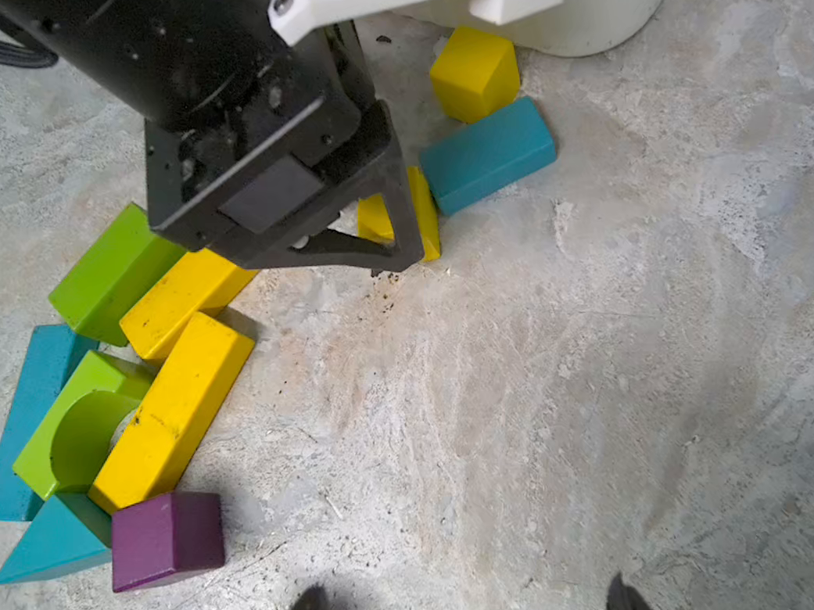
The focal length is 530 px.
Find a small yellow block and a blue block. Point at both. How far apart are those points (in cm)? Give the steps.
Small yellow block: at (142, 469), depth ≈ 23.3 cm
Blue block: at (497, 150), depth ≈ 25.0 cm
Gap across the image ≈ 20.9 cm
Depth gap = 25.0 - 23.3 = 1.7 cm
Straight-line distance = sqrt(gap across the image^2 + depth gap^2) = sqrt(20.9^2 + 1.7^2) = 21.0 cm
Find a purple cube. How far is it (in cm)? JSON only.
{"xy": [169, 531], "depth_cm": 20.8}
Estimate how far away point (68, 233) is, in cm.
31.1
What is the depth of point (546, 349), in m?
0.229
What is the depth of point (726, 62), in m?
0.255
